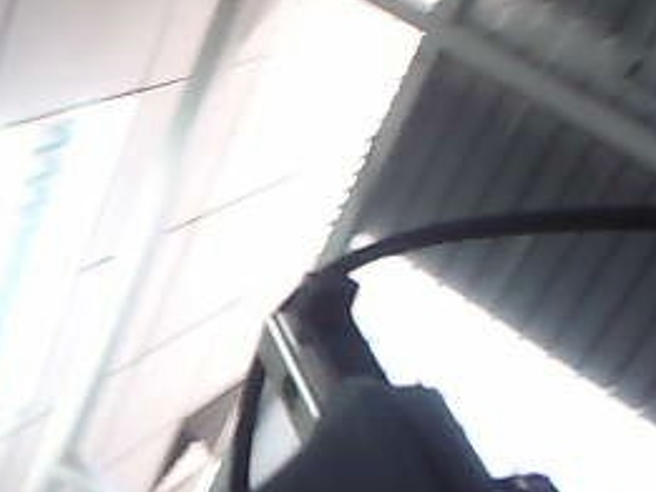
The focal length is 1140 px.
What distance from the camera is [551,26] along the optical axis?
191.8 cm

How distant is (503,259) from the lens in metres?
2.058

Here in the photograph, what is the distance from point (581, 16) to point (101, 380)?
1435mm

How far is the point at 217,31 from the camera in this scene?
2217mm

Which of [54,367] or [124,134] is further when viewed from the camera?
[54,367]

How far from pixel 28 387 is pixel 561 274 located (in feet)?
5.466

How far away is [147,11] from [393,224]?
0.809 meters

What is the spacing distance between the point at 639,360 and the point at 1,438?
1.859m

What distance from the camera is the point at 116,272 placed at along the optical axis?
2552 mm

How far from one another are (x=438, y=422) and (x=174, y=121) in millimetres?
2218

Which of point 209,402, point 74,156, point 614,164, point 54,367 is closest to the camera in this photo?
point 614,164

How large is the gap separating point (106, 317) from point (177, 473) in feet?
5.907

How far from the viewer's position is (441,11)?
1.978 m

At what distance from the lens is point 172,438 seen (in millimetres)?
4040

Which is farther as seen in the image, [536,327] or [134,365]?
[134,365]

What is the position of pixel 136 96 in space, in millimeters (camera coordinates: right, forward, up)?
(-457, 2695, 359)

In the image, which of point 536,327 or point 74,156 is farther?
point 74,156

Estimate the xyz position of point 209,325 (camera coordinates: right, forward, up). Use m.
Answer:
(-0.386, 3.734, -0.259)

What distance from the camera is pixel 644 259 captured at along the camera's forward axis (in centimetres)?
193.8

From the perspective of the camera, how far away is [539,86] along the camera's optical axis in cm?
191.5

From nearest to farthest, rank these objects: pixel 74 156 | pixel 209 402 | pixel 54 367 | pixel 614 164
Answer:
pixel 614 164, pixel 74 156, pixel 54 367, pixel 209 402

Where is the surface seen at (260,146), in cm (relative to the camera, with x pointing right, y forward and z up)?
(-19.4, 328.0, 28.6)

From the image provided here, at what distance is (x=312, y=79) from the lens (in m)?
3.306
